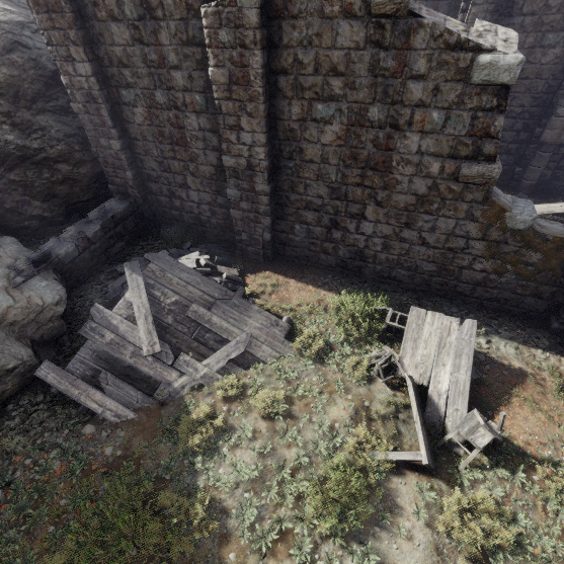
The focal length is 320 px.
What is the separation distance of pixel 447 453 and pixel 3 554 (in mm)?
7997

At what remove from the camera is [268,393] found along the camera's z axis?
23.6 ft

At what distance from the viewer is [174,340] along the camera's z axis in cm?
769

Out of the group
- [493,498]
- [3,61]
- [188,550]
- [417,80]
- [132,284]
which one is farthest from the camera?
[3,61]

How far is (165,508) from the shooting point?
546 cm

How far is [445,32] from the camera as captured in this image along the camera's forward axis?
6123 millimetres

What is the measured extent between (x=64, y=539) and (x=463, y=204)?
10.4 m

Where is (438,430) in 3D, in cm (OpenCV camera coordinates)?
(322, 308, 664)

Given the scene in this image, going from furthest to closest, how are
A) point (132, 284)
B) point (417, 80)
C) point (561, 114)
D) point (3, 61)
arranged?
point (561, 114), point (3, 61), point (132, 284), point (417, 80)

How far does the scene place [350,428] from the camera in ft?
21.8

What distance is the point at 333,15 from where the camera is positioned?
6506mm

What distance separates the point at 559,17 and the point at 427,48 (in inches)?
398

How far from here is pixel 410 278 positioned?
983 centimetres

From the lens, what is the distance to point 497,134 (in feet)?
22.3

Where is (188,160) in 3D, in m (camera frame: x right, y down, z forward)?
(-2.85, -3.67, 9.95)

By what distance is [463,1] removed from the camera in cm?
1234

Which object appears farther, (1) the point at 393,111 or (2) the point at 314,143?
(2) the point at 314,143

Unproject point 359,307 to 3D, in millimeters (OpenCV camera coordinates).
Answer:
(2205, 744, 9291)

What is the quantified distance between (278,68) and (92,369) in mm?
7915

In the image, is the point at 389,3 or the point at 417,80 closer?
the point at 389,3

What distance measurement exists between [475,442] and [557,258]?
4906mm

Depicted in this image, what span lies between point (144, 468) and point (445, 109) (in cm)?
927
